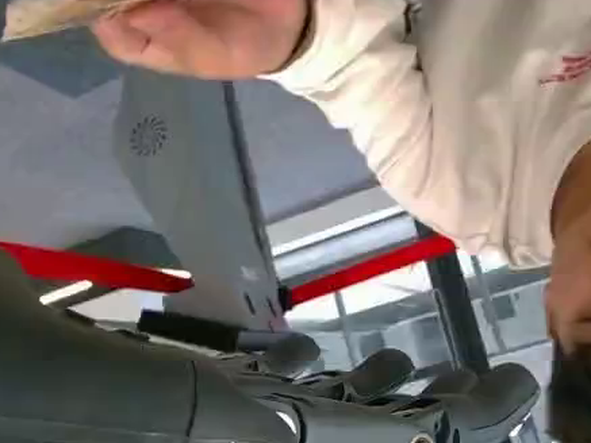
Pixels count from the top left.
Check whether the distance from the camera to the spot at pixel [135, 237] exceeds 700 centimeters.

No.

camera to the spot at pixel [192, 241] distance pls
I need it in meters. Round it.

1.27 meters.

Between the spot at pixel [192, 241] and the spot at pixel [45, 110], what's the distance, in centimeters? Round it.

113 centimeters.

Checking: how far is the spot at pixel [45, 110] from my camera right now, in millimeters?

2121 millimeters.

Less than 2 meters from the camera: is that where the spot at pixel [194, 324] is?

Yes.

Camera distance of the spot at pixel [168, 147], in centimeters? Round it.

134 centimeters.

